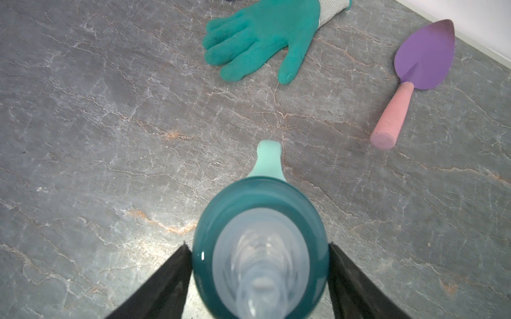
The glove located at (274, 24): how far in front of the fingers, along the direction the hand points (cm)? Approximately 24.2 centimeters.
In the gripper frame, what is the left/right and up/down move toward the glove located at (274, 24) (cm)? Move 2.2 centimeters to the right and 12.9 centimeters up.
